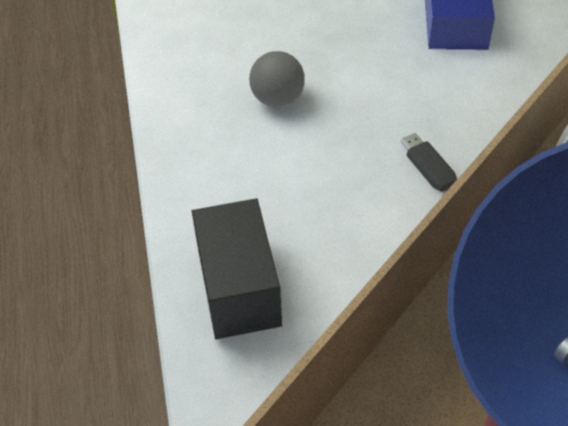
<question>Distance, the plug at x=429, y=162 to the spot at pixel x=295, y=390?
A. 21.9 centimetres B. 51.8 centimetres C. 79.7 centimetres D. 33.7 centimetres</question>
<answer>A.</answer>
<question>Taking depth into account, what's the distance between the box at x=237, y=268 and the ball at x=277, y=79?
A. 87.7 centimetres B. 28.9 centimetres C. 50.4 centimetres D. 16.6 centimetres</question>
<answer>D.</answer>
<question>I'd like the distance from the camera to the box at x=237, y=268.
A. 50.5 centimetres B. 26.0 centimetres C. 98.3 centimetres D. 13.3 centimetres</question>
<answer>A.</answer>
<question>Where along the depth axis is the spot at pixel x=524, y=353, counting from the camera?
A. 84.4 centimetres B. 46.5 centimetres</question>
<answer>B.</answer>
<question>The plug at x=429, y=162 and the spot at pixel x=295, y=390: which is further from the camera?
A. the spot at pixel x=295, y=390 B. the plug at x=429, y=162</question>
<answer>B.</answer>
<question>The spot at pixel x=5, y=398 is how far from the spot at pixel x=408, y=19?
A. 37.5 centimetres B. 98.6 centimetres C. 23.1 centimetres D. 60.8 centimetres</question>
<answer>B.</answer>
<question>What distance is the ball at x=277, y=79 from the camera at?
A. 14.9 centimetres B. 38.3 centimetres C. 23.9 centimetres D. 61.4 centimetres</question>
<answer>D.</answer>
